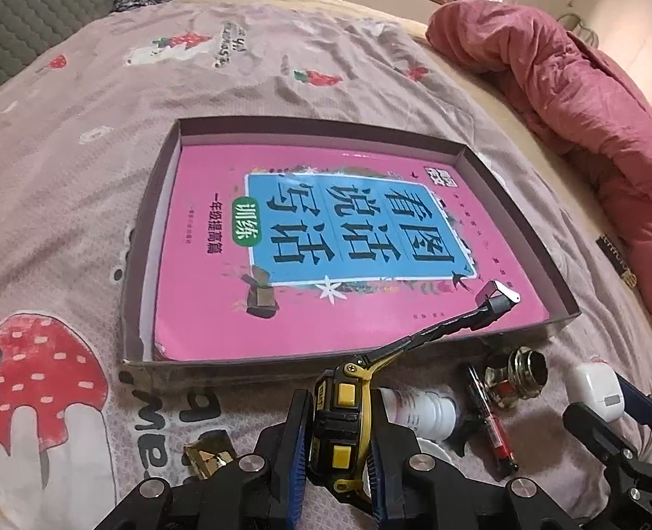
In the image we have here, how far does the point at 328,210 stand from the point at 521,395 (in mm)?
189

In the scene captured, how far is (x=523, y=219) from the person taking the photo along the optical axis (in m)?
0.265

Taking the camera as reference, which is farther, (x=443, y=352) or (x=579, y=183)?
(x=579, y=183)

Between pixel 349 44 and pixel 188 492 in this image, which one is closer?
pixel 188 492

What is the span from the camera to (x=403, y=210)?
271mm

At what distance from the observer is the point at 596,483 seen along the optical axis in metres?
0.155

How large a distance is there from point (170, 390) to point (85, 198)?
0.564 feet

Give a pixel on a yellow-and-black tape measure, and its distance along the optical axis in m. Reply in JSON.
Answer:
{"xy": [338, 413], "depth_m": 0.085}

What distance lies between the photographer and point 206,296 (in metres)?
0.179

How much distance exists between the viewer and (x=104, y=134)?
259 mm

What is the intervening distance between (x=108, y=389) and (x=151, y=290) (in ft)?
0.196

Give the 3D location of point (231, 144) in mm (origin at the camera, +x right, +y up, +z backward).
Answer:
(-86, 111, -280)

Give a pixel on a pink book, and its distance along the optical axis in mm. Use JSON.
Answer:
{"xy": [346, 247], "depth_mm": 226}

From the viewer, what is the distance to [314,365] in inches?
5.77

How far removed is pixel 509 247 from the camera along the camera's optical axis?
274mm

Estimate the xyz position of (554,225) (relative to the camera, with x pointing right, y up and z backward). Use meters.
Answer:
(0.289, 0.061, -0.347)

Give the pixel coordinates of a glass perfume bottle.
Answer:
(517, 375)

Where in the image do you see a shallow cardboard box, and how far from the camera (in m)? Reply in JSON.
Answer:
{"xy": [508, 225], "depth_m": 0.280}

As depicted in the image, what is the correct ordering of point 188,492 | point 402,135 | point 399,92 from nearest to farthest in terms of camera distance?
point 188,492
point 402,135
point 399,92

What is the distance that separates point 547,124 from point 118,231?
32.86 inches

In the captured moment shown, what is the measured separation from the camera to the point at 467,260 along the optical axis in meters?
0.250
